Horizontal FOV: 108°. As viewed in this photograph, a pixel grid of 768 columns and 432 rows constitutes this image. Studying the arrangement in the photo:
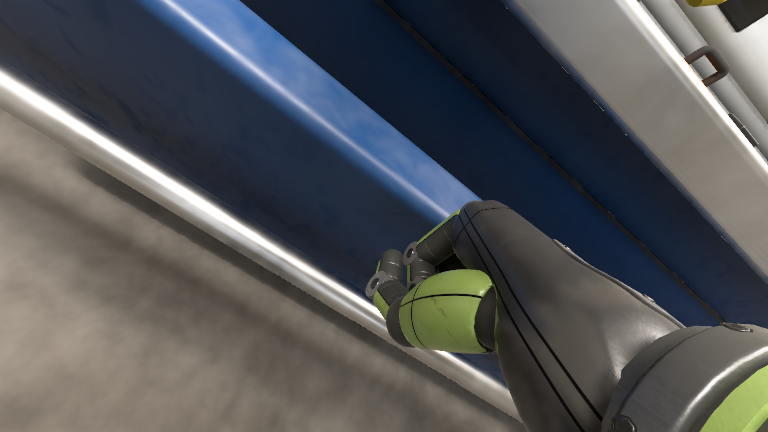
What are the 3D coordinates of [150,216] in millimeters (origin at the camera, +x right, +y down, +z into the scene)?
(-611, 1, 733)

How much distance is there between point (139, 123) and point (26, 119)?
0.062 m

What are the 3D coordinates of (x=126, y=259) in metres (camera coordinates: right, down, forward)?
(-0.616, 0.104, 0.670)

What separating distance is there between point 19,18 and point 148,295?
640mm

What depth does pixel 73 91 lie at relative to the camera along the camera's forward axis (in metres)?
0.243

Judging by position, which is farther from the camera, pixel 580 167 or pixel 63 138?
pixel 580 167

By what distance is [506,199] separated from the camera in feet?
1.626

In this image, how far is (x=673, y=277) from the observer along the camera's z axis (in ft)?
1.561

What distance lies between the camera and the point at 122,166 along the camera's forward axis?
204 mm

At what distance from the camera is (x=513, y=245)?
97 mm

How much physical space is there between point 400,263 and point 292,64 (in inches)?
6.02

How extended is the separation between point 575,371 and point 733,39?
2.909 metres

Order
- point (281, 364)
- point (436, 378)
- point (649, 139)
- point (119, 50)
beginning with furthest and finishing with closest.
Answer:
1. point (436, 378)
2. point (281, 364)
3. point (649, 139)
4. point (119, 50)

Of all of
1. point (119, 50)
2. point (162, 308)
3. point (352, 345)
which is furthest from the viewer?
point (352, 345)

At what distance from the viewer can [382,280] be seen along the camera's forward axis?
6.10 inches

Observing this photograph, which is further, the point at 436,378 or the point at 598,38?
the point at 436,378

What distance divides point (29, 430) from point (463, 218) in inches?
33.61

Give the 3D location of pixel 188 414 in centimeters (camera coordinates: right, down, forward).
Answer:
(-42.7, 43.4, 61.2)

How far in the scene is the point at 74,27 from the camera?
190 millimetres

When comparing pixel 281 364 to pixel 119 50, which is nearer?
pixel 119 50

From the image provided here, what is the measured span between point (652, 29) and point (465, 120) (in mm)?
244

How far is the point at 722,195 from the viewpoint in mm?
236

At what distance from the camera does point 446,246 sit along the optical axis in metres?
0.148
